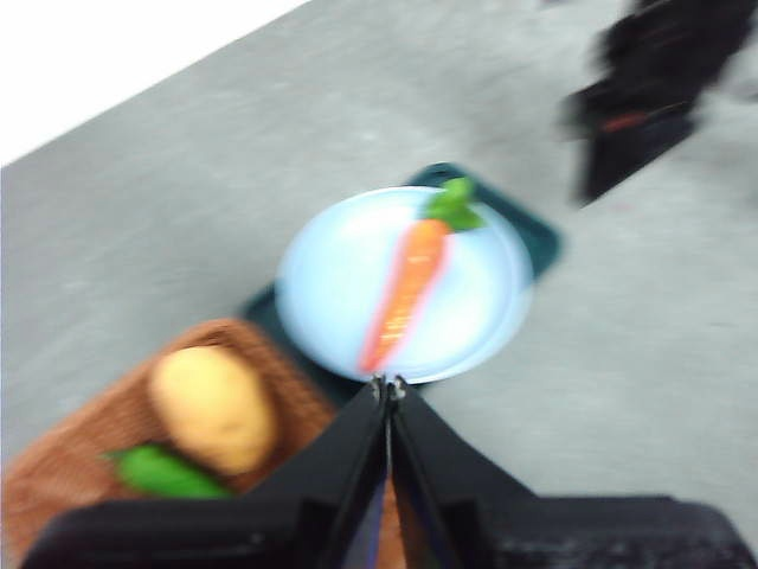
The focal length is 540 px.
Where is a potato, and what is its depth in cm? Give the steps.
Position in the image: (211, 402)
Endpoints: (185, 349), (246, 471)
Apparent span = sqrt((246 - 185)^2 + (471 - 349)^2) = 136 px
Physical span ≈ 9.3 cm
Distance = focal length * physical span / apparent span = 540 * 9.3 / 136 = 36.9 cm
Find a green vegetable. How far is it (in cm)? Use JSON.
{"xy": [148, 468], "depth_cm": 36.0}
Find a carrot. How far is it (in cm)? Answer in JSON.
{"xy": [422, 249], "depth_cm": 47.6}
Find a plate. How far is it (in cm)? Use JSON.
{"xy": [335, 269], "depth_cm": 49.1}
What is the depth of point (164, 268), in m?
0.51
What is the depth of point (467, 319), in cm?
45.0
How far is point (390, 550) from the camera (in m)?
0.34
